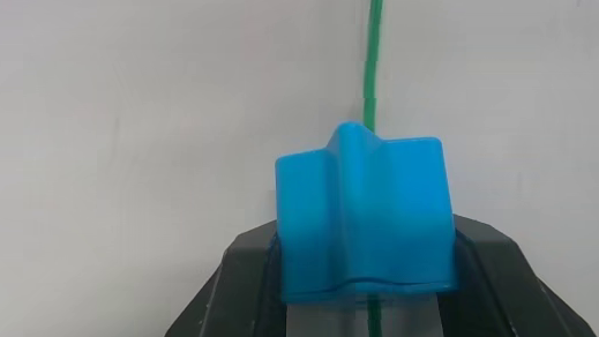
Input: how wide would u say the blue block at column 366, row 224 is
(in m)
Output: 0.03
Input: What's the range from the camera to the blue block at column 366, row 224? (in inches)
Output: 3
